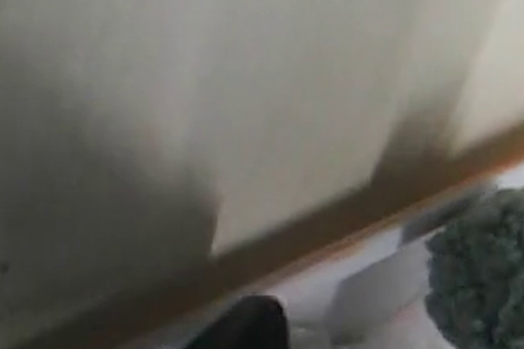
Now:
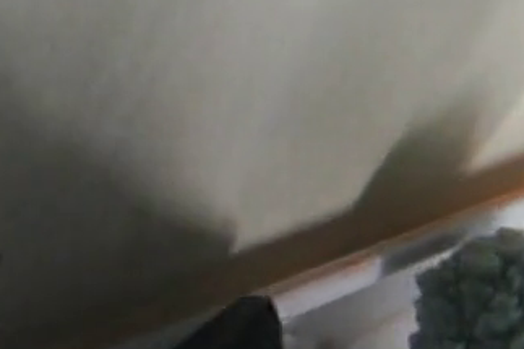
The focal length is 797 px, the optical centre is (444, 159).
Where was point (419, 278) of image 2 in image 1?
[429, 241]
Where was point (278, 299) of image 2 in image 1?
[299, 272]
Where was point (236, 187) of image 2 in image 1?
[247, 173]
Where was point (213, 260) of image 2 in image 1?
[238, 243]
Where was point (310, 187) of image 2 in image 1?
[314, 169]
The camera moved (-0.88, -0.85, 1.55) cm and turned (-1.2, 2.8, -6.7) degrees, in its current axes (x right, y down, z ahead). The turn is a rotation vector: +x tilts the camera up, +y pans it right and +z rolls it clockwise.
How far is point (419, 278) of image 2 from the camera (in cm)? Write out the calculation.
In image 1: (429, 241)
Lens distortion: small
Without the rotation = (429, 241) rotated by (1.2, -2.8, 6.7) degrees = (382, 220)
Parallax in y = 220 − 278 = -58 px
Pixels from centre = 220 − 159 = 61 px
Depth = (focal length × move down − pixels from centre × move ahead) / parallax = (797 × (-0.85) − 61 × 1.55) / (-58) = (-677.45 − 94.55) / (-58) = -772 / (-58) = 13.3 cm
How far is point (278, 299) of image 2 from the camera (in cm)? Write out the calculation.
In image 1: (299, 272)
Lens distortion: small
Without the rotation = (299, 272) rotated by (1.2, -2.8, 6.7) degrees = (247, 236)
Parallax in y = 236 − 299 = -63 px
Pixels from centre = 236 − 159 = 77 px
Depth = (focal length × move down − pixels from centre × move ahead) / parallax = (797 × (-0.85) − 77 × 1.55) / (-63) = (-677.45 − 119.35) / (-63) = -796.8 / (-63) = 12.6 cm
